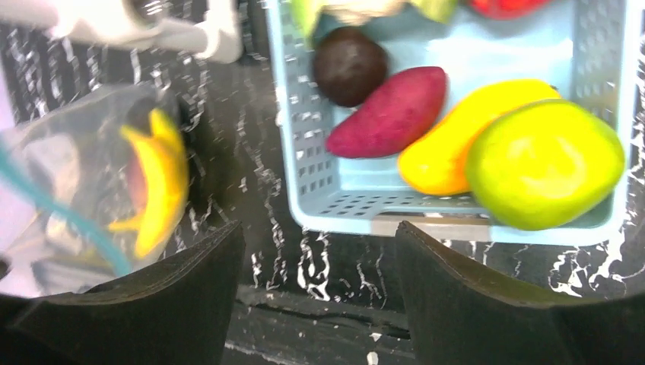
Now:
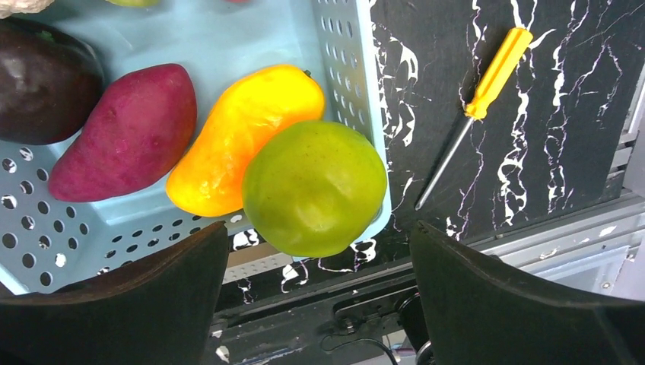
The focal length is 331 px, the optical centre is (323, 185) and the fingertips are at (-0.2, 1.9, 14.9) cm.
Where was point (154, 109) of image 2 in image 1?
[418, 89]
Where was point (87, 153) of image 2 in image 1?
[362, 115]
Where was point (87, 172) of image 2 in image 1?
[355, 129]
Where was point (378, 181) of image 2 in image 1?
[614, 158]
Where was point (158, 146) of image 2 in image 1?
[410, 117]
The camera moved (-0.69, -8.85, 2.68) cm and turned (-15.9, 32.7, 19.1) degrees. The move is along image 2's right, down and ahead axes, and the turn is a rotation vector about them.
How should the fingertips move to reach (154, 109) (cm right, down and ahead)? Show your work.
Match in image 1: (418, 89)
Lens distortion: small
With the camera's turn undone = (418, 89) rotated by (15.9, -32.7, -19.1) degrees = (163, -25)
Parallax in y = -25 - 109 = -134 px
Pixels from centre = -25 - 185 = -210 px
Depth = (focal length * move down - pixels from centre * move ahead) / parallax = (331 * (-8.85) - (-210) * 2.68) / (-134) = (-2929.35 - (-562.8)) / (-134) = -2366.55 / (-134) = 17.7 cm
Right of the camera = (x - centre x) * depth / focal length = (154 - 323) * 17.7 / 331 = -9.0 cm
Down from the camera = (y - centre y) * depth / focal length = (109 - 185) * 17.7 / 331 = -4.1 cm
Offset = (right, down, depth) - fingertips = (-9.0, -4.1, 17.7) - (-0.2, 1.9, 14.9) = (-8.8, -6.0, 2.8) cm
If I closed now, would that point be between the fingertips? no
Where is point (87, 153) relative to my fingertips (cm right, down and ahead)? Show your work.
Match in image 1: (362, 115)
Lens distortion: small
With the camera's turn undone = (362, 115) rotated by (15.9, -32.7, -19.1) degrees = (104, 17)
Parallax in y = 17 - 153 = -136 px
Pixels from centre = 17 - 185 = -168 px
Depth = (focal length * move down - pixels from centre * move ahead) / parallax = (331 * (-8.85) - (-168) * 2.68) / (-136) = (-2929.35 - (-450.24)) / (-136) = -2479.11 / (-136) = 18.2 cm
Right of the camera = (x - centre x) * depth / focal length = (87 - 323) * 18.2 / 331 = -13.0 cm
Down from the camera = (y - centre y) * depth / focal length = (153 - 185) * 18.2 / 331 = -1.8 cm
Offset = (right, down, depth) - fingertips = (-13.0, -1.8, 18.2) - (-0.2, 1.9, 14.9) = (-12.8, -3.7, 3.3) cm
If I closed now, would that point be between the fingertips? no
